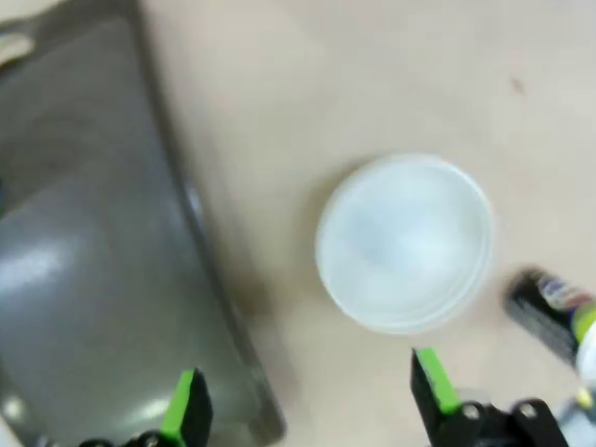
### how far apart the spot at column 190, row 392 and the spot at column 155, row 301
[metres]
0.159

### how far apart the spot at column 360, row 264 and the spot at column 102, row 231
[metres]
0.193

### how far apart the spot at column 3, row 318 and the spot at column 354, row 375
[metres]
0.319

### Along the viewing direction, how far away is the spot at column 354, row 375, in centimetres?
29.3

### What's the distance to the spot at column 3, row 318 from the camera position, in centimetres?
26.4

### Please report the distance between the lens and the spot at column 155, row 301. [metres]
0.268

